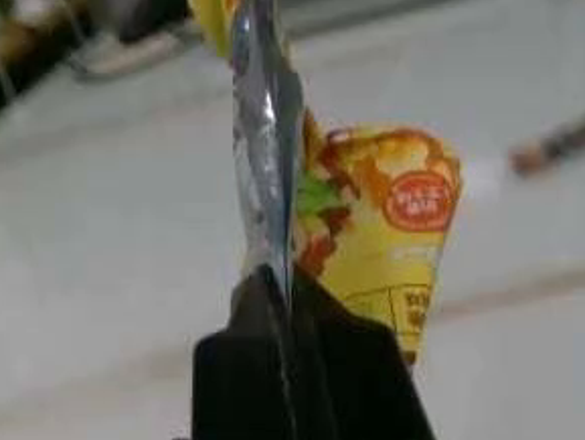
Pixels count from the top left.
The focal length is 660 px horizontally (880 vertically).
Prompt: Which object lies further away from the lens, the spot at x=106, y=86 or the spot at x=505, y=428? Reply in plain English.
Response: Farther: the spot at x=106, y=86

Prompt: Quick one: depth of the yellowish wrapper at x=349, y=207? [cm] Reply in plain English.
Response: The yellowish wrapper at x=349, y=207 sits about 16.0 centimetres away.

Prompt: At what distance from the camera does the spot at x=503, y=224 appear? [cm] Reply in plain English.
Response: Roughly 30.9 centimetres.

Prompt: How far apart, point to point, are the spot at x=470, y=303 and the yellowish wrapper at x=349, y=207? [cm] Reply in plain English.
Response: Roughly 13.1 centimetres in a straight line.

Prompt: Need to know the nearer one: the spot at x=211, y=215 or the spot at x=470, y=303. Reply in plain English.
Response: That's the spot at x=470, y=303.

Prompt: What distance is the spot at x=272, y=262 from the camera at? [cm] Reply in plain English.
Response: I'd say 13.6 centimetres.

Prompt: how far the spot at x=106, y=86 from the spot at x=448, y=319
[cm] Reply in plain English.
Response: Close to 55.4 centimetres.

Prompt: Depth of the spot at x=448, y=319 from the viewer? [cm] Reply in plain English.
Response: Maybe 27.0 centimetres.

